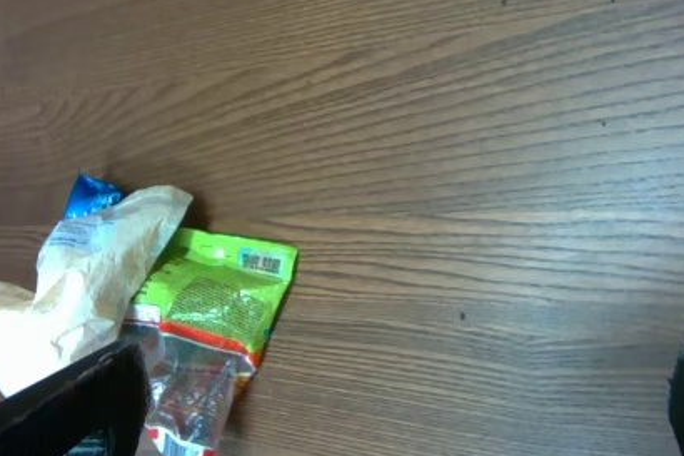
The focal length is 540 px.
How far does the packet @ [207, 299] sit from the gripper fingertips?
13.1 inches.
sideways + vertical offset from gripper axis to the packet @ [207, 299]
Left 5.7 inches, down 6.9 inches.
